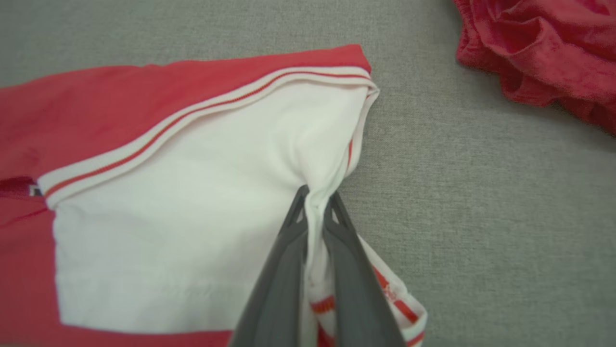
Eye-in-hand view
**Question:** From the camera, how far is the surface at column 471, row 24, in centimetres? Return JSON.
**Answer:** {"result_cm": 14.8}

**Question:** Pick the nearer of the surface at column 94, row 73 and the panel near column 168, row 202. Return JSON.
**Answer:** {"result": "panel near column 168, row 202"}

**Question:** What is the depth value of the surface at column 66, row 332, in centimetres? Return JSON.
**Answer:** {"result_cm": 9.7}

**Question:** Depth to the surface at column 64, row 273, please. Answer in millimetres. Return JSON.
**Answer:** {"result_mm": 105}

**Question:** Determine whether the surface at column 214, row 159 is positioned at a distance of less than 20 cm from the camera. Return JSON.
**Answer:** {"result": true}

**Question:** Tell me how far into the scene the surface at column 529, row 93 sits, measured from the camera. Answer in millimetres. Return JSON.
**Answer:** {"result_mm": 131}

